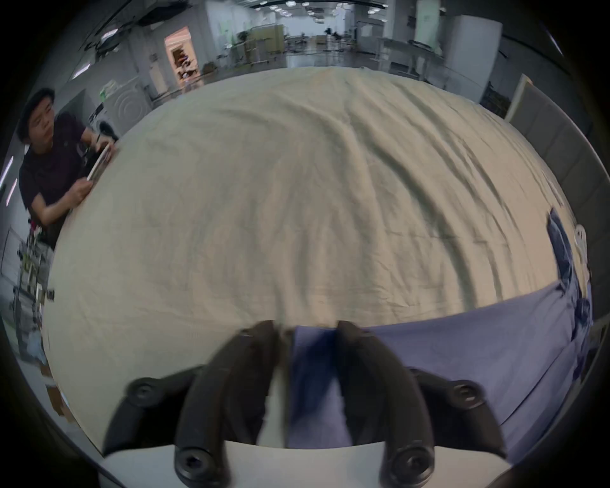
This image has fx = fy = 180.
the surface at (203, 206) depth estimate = 6 in
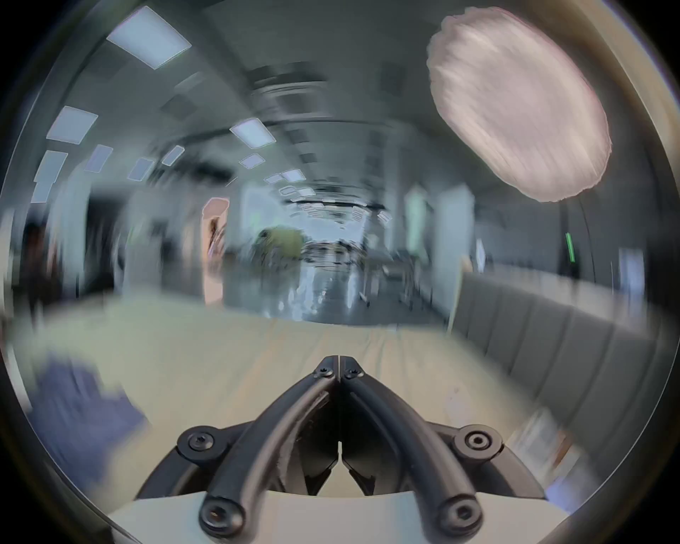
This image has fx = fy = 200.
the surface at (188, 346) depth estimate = 19 in
